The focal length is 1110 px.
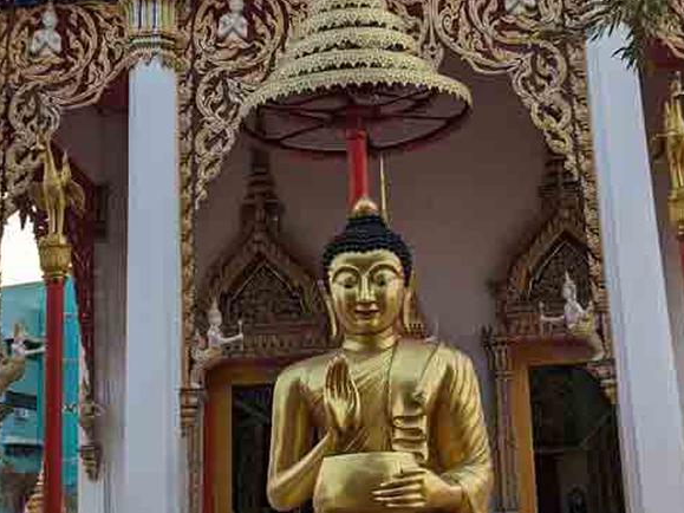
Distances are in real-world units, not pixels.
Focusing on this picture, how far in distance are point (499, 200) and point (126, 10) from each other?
3.78 metres

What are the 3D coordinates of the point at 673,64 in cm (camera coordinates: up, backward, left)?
(145, -843, -251)

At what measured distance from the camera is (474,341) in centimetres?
929

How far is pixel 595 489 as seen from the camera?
915 centimetres

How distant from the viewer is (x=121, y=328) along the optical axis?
9.92 metres

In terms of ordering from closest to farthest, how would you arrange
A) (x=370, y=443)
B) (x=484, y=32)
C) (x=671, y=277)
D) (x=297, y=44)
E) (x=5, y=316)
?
(x=370, y=443), (x=297, y=44), (x=484, y=32), (x=671, y=277), (x=5, y=316)

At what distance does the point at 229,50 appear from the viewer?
732cm

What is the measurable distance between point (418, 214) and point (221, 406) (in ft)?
7.79

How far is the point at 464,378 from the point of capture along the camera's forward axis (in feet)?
15.4

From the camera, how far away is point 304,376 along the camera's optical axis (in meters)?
4.82

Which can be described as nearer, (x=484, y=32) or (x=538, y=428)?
(x=484, y=32)

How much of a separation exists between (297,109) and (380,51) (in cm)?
116

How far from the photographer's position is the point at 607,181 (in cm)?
683

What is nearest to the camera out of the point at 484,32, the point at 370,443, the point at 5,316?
the point at 370,443

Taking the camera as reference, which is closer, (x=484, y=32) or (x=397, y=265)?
(x=397, y=265)

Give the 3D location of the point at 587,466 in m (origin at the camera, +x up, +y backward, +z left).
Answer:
(-1.74, -9.20, -2.04)

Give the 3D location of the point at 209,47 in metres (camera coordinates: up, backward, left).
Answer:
(1.38, -7.36, 0.87)

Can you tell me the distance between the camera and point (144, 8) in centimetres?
729

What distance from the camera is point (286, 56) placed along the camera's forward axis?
584cm

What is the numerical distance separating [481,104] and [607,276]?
3.48 metres

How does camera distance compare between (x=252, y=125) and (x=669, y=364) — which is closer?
(x=669, y=364)

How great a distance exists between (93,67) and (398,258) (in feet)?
11.5

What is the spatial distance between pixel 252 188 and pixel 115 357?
1.95 meters
